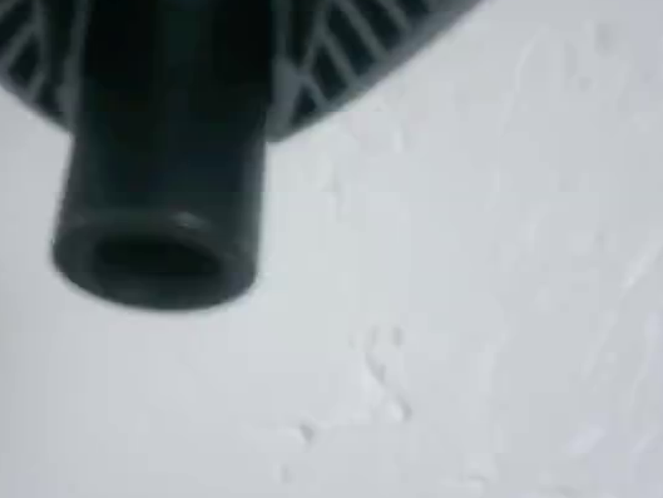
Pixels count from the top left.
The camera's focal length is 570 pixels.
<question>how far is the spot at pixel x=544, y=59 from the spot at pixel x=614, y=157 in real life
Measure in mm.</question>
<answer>The real-world distance between the spot at pixel x=614, y=157 and the spot at pixel x=544, y=59 is approximately 51 mm.</answer>
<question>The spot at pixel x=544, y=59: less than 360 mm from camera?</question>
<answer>Yes.</answer>
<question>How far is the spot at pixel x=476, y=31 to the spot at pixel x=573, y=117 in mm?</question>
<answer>The spot at pixel x=573, y=117 lies at a distance from the spot at pixel x=476, y=31 of about 53 mm.</answer>
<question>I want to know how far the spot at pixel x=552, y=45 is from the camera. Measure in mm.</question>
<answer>The camera sees the spot at pixel x=552, y=45 at a depth of 222 mm.</answer>
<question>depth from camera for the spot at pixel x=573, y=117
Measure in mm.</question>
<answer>The spot at pixel x=573, y=117 is at a depth of 230 mm.</answer>
